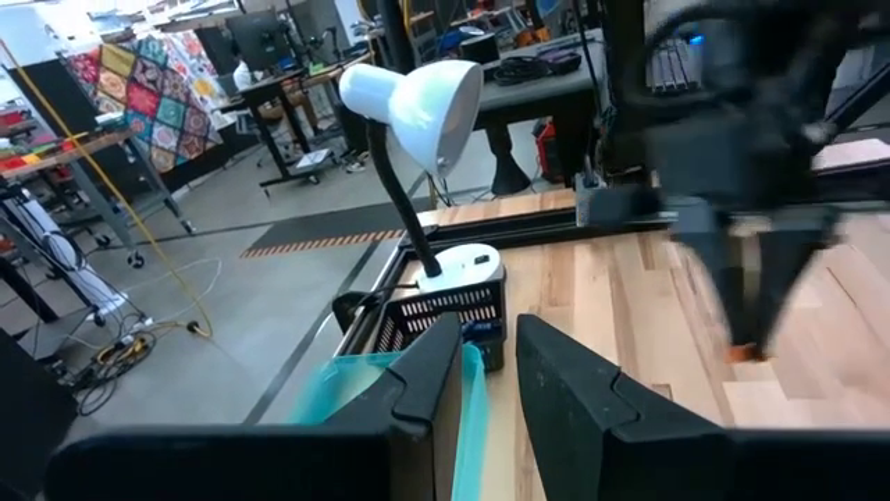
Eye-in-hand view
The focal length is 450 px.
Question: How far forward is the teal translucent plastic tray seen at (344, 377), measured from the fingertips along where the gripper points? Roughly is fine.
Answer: 323mm

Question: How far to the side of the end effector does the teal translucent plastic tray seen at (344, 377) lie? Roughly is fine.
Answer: left 127mm

